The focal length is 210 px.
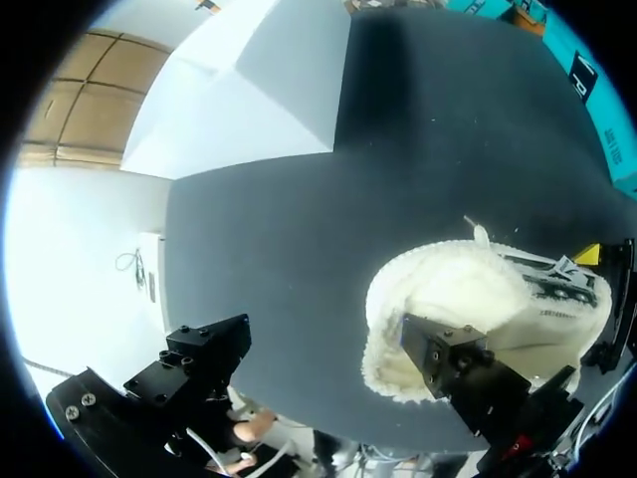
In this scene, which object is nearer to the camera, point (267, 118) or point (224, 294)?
point (267, 118)

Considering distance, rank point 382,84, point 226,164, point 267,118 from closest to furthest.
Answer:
point 267,118
point 382,84
point 226,164

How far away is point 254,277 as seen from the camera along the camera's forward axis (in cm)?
25.0

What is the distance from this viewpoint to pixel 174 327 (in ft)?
1.232

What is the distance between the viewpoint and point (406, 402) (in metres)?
0.168

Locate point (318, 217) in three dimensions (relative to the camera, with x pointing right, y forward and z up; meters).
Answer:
(-0.007, 0.212, 0.028)

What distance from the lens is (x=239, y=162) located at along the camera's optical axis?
0.833 ft

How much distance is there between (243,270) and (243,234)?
47 mm

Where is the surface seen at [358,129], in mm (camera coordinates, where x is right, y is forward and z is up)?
(36, 193, 120)

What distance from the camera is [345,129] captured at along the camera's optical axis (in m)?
0.199

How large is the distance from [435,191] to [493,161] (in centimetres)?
7.1

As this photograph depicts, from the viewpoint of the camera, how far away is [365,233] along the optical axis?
19.2cm

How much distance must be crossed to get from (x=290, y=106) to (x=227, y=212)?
0.627ft

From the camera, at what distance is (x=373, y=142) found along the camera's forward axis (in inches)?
7.38

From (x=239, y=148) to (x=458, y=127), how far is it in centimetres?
23.1

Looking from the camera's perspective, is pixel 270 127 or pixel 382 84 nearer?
pixel 270 127

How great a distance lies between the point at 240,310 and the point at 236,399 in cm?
174.8

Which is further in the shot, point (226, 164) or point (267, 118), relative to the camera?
point (226, 164)

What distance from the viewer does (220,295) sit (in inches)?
11.12

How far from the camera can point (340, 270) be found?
0.662 feet

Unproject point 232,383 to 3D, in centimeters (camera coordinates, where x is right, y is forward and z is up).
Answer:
(-16.3, 28.6, -24.4)

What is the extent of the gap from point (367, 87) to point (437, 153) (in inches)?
4.47

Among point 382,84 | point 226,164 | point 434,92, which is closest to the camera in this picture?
point 434,92
